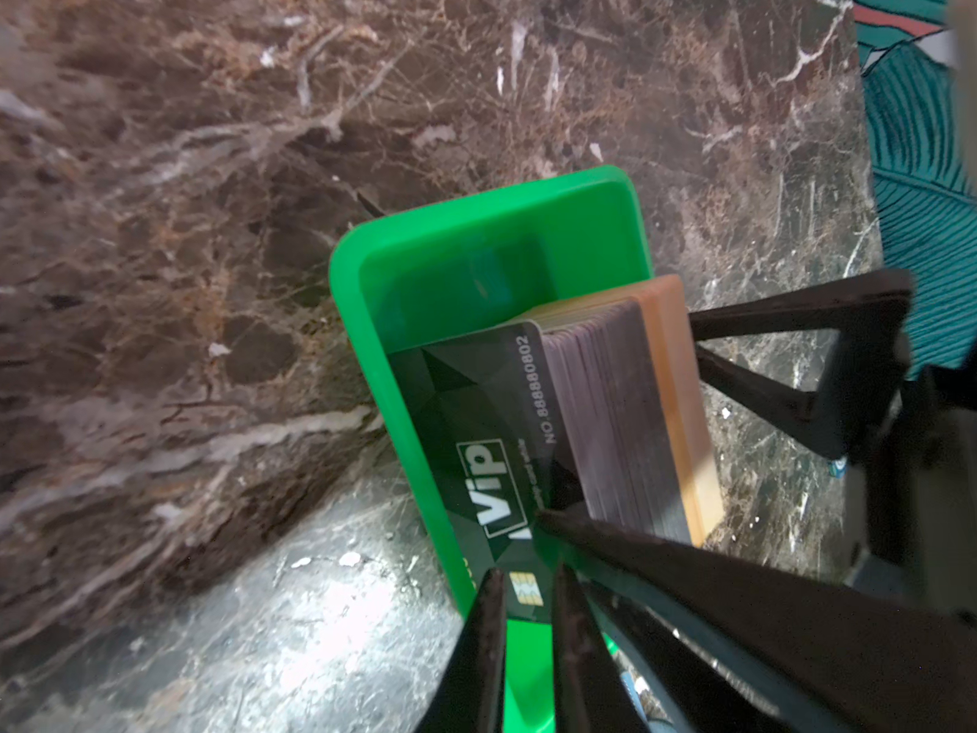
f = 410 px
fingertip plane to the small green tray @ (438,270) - 0.071 m
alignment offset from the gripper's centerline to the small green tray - 0.027 m to the left, 0.050 m up
